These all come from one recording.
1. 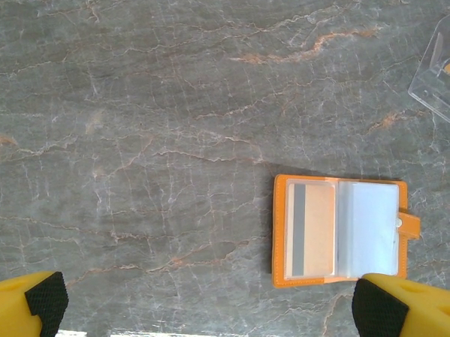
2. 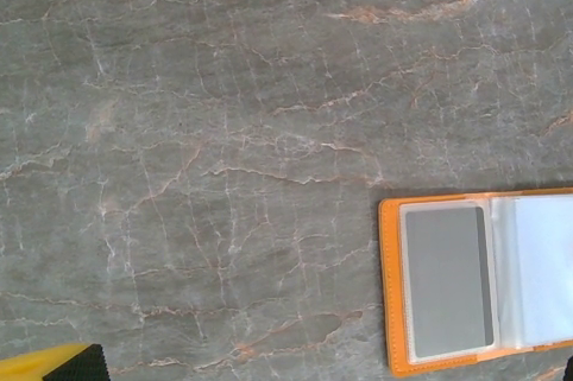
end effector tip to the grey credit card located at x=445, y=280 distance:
199 millimeters
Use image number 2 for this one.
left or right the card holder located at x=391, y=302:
Right
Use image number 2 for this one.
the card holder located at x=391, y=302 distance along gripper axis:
149 millimeters
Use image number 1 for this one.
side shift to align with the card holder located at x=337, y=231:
126 millimeters to the right
